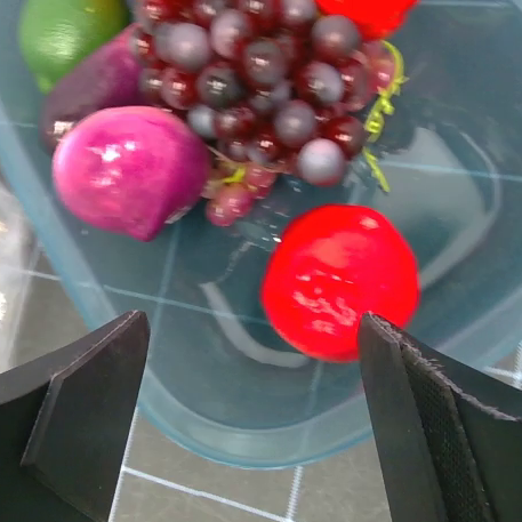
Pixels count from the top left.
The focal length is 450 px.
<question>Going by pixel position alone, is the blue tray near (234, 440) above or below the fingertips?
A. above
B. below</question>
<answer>B</answer>
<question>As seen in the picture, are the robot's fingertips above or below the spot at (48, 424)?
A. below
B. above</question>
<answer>B</answer>
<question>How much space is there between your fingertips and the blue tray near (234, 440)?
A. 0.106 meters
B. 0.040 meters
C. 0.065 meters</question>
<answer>C</answer>
